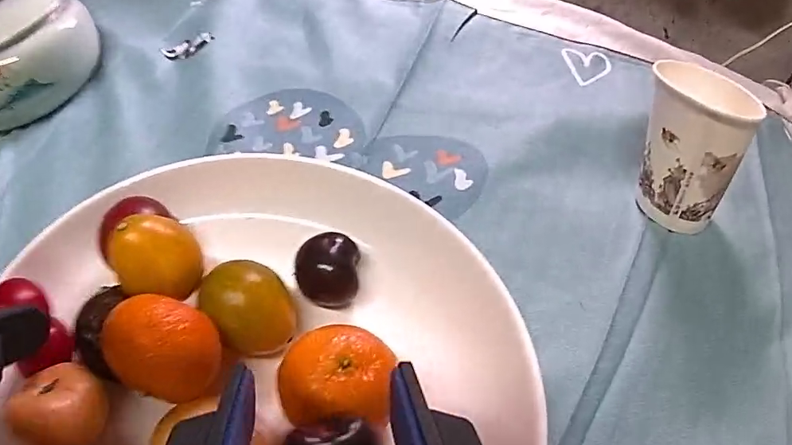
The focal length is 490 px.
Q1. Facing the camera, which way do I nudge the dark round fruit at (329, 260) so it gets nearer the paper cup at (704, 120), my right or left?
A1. left

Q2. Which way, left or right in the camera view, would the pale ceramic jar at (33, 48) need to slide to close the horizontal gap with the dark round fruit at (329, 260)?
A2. right

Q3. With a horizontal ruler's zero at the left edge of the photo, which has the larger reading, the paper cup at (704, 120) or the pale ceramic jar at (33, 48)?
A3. the paper cup

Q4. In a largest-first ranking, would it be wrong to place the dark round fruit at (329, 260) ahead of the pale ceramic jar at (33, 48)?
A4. yes

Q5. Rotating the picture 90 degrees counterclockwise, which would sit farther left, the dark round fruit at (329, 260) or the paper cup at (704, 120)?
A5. the paper cup

